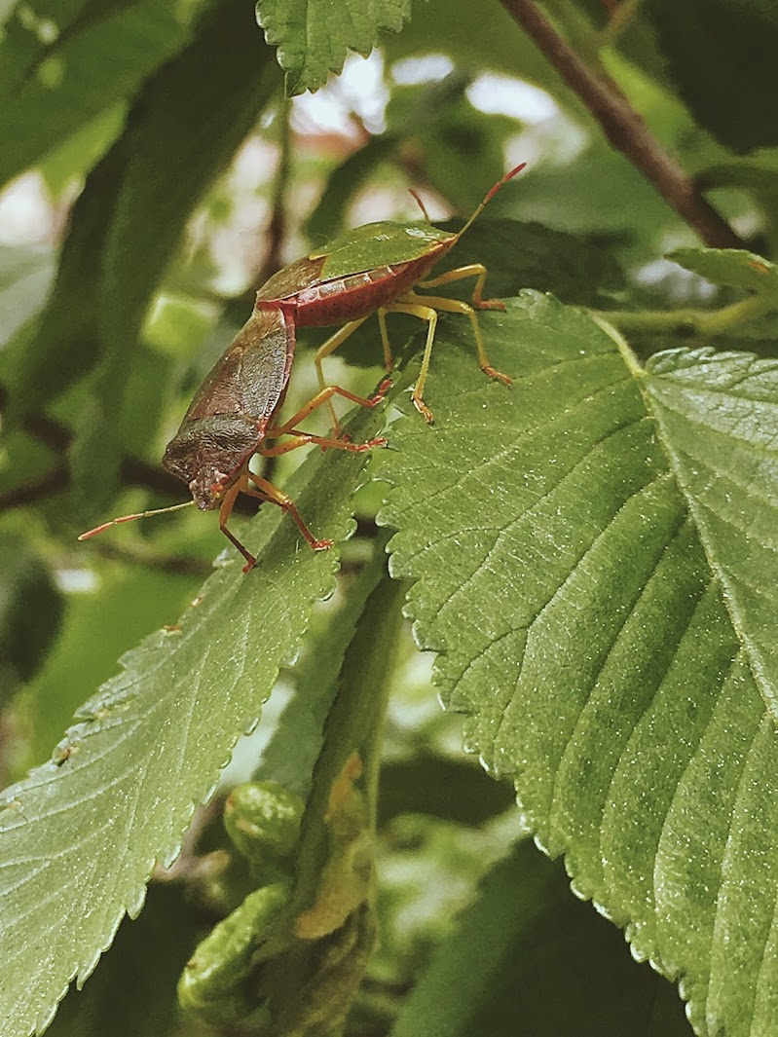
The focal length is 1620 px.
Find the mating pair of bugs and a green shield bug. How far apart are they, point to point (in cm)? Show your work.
Mating pair of bugs: pixel (272, 352), depth ≈ 9.5 cm
Green shield bug: pixel (244, 427), depth ≈ 9.3 cm
Offset in the image plane ≈ 0.5 cm
Depth offset = 9.5 - 9.3 = 0.2 cm
Distance = √(offset in the image plane² + depth offset²) = √(0.5² + 0.2²) = 0.5 cm
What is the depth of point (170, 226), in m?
0.12
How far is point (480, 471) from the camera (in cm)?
8.5
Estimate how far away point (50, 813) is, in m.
0.09
